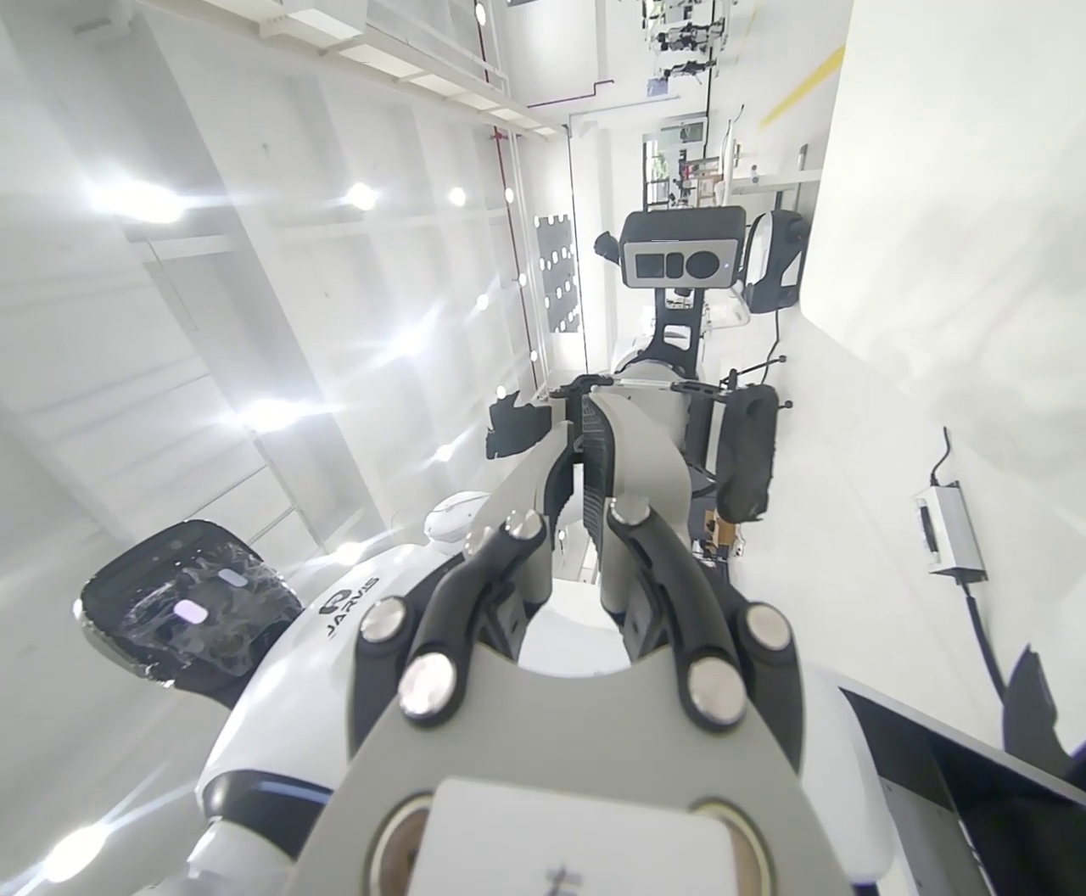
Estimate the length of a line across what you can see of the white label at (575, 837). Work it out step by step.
True size ≈ 3.9 cm
Endpoints: (424, 837), (729, 837)
Size in pixels = 729 − 424 = 305 px
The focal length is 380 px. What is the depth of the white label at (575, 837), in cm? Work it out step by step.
Distance = focal length × true size / size in pixels = 380 × 3.9 / 305 = 4.9 cm
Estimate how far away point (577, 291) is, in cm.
726.4
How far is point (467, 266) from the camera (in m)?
5.713
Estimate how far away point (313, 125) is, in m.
3.614
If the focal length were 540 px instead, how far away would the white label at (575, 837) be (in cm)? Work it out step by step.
Distance = focal length × true size / size in pixels = 540 × 3.9 / 305 = 6.9 cm
